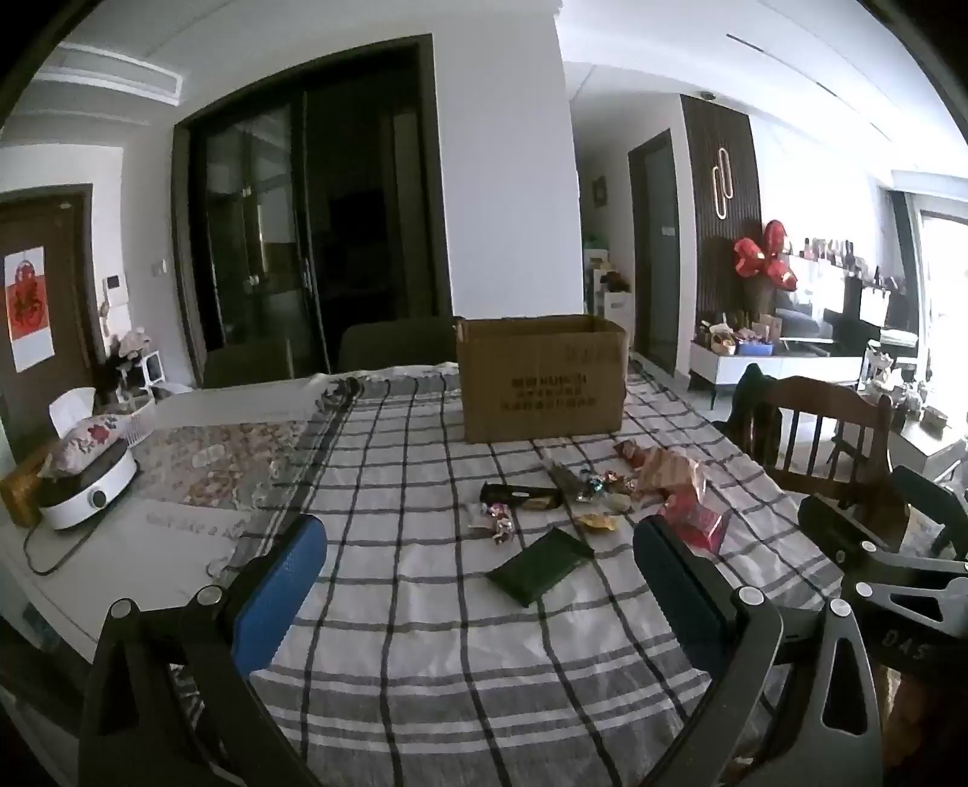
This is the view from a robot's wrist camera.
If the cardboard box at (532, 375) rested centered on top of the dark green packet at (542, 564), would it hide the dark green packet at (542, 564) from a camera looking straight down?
Yes.
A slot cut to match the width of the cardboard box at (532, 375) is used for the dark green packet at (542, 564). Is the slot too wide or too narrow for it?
Too wide.
